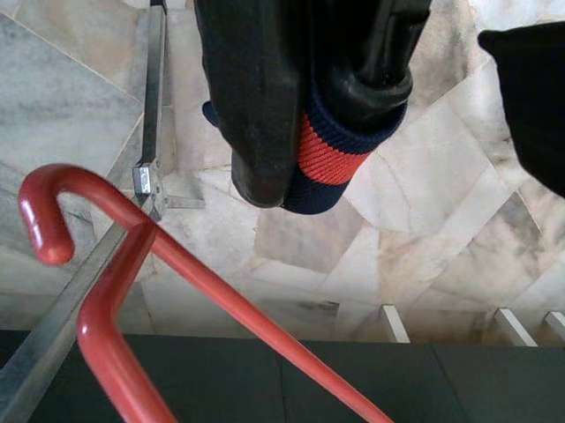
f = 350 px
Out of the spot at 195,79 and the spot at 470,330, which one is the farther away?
the spot at 470,330
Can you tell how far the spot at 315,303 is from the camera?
~102.2 centimetres
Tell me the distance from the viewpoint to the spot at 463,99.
~74.5 centimetres
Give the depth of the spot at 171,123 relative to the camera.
~71.3 centimetres
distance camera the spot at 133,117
~69.5 centimetres
